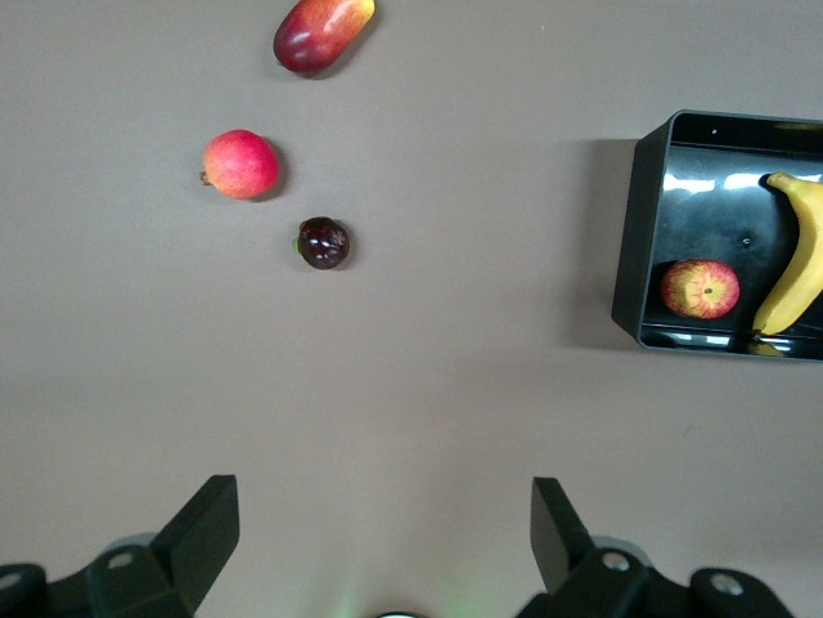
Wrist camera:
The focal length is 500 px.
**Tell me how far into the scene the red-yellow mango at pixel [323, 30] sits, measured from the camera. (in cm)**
52.3cm

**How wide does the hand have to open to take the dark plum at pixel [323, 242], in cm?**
6.2cm

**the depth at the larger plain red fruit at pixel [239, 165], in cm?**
53.5cm

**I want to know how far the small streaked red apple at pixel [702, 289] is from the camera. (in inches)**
21.6in

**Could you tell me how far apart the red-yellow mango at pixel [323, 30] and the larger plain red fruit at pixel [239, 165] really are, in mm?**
168mm

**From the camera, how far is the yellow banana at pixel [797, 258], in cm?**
58.7cm

